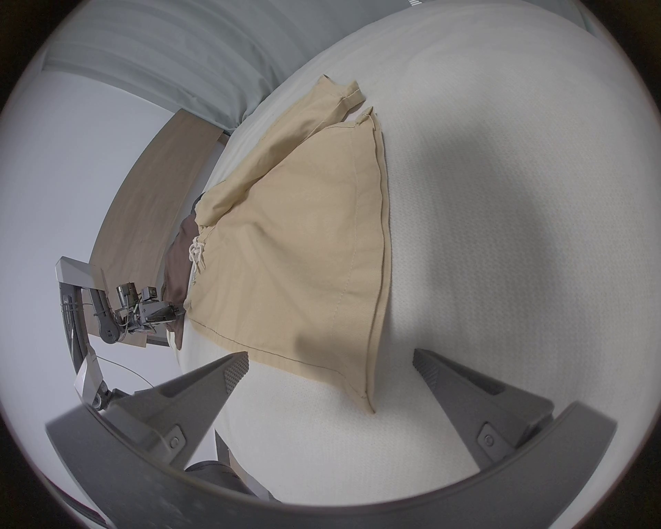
Between the spot at pixel column 437, row 218 and the spot at pixel column 215, row 298, how far is it, in cm? A rough figure will do. The distance from the spot at pixel column 215, row 298 to the spot at pixel column 437, row 218 is 28cm.
I'd like the distance from the camera to the spot at pixel column 334, row 345. Answer in cm. A rough figure will do. The camera sees the spot at pixel column 334, row 345 at a depth of 10cm.
Relative to the camera, is the spot at pixel column 397, row 121 farther off than the spot at pixel column 240, row 250? No
